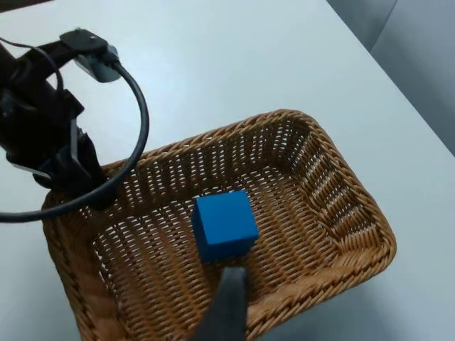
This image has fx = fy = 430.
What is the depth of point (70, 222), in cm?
43.1
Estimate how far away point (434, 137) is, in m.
0.614
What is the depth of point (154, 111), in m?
0.581
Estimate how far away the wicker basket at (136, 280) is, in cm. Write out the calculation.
Real size ≈ 31.6 cm
Opposite edges: (67, 295), (361, 185)
Size in pixels = √((361 − 67)² + (295 − 185)²) = 314 px
Depth = focal length × real size / size in pixels = 430 × 31.6 / 314 = 43.3 cm
